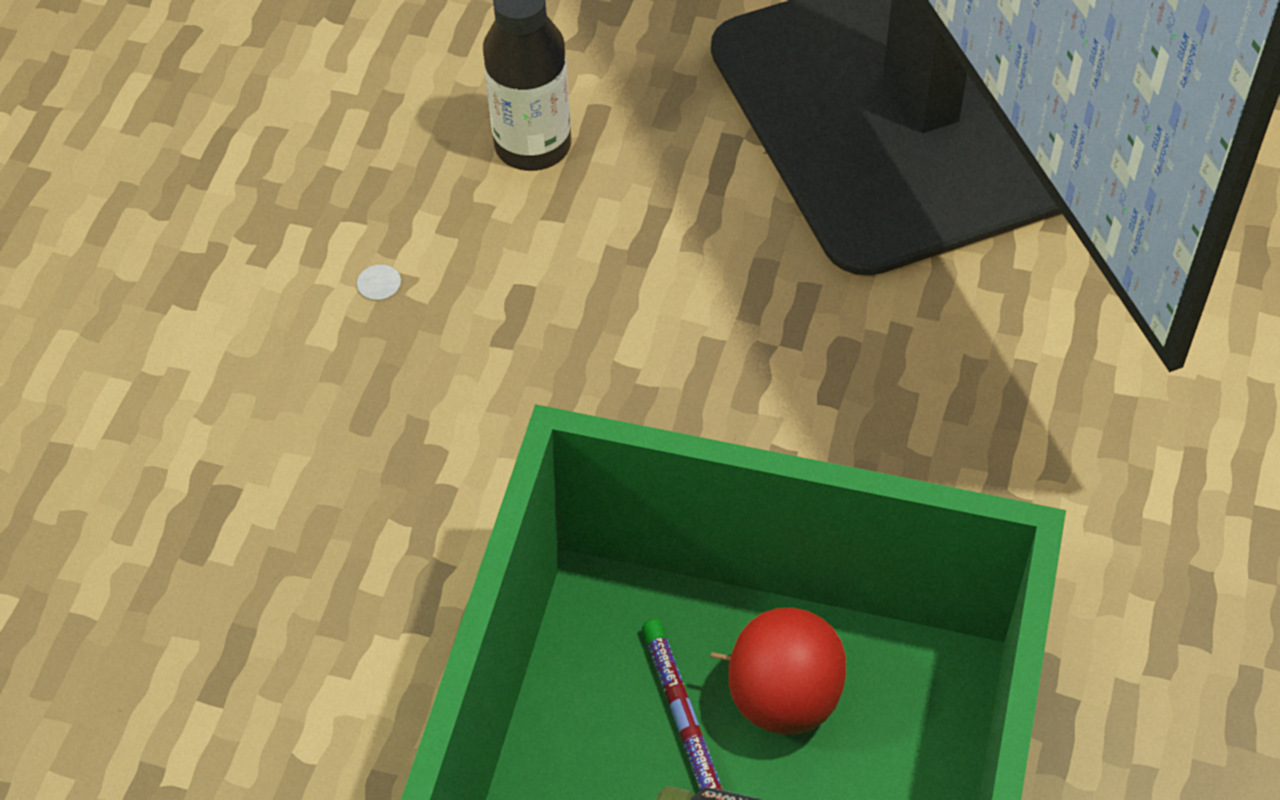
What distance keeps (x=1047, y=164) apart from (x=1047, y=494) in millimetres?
180

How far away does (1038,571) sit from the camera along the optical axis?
92.9 centimetres

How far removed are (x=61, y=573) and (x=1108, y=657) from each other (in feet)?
1.815

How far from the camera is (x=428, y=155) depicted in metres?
1.238

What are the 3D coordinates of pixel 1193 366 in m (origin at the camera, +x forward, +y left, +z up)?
(1.137, -0.313, 0.019)

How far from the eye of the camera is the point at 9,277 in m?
1.191

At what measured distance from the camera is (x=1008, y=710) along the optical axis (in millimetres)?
889

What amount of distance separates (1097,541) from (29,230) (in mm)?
651

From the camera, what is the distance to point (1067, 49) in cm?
98.3

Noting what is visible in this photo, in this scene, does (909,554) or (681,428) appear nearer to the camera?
(909,554)

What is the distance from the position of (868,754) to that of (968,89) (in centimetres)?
45.0

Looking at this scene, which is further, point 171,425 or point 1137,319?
point 171,425

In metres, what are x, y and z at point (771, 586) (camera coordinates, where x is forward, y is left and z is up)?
(1.052, -0.069, -0.097)

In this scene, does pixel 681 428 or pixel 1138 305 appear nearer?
pixel 1138 305

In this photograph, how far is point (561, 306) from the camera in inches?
46.07

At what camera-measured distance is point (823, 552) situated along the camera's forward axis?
3.314 feet

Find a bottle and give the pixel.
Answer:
(527, 86)

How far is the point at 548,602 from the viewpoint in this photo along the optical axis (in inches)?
41.62
